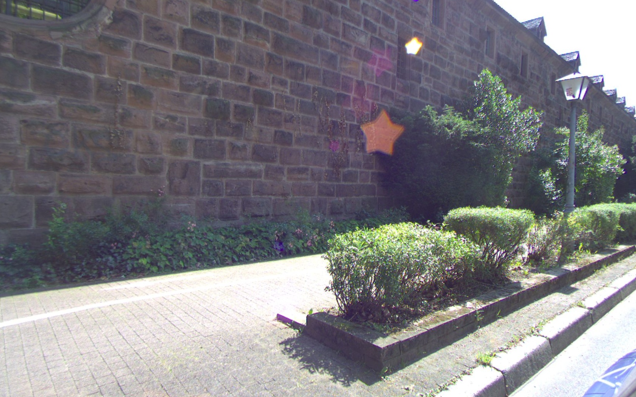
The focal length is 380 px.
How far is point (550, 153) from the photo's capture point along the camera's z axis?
732 inches

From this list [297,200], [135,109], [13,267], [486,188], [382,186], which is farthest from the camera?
[486,188]

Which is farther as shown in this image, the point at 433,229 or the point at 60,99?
the point at 60,99

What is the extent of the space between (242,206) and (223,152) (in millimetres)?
1214

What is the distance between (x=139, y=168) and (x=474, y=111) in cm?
1103

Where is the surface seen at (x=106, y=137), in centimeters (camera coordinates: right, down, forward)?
(-356, -100, 626)

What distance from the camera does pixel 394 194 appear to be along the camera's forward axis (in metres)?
11.5

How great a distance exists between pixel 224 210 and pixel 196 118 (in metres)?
1.90

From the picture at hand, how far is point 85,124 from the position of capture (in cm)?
608

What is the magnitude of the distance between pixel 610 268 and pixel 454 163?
5.36 m

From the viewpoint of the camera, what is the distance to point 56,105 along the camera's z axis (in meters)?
5.80

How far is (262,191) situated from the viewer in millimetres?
8529

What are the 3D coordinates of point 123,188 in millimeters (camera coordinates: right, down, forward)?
(-3401, -178, 6504)

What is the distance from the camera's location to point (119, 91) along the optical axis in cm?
636

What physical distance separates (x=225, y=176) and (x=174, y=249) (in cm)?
233

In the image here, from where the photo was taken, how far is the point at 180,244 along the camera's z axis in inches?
231

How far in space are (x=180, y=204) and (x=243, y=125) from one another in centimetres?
215

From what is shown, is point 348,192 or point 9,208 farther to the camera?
point 348,192

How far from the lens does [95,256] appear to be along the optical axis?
5435 mm

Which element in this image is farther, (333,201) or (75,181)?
(333,201)

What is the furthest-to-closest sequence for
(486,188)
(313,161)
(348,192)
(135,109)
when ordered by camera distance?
(486,188)
(348,192)
(313,161)
(135,109)

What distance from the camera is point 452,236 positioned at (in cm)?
427

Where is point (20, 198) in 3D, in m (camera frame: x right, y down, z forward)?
(-4.45, 0.00, 5.53)
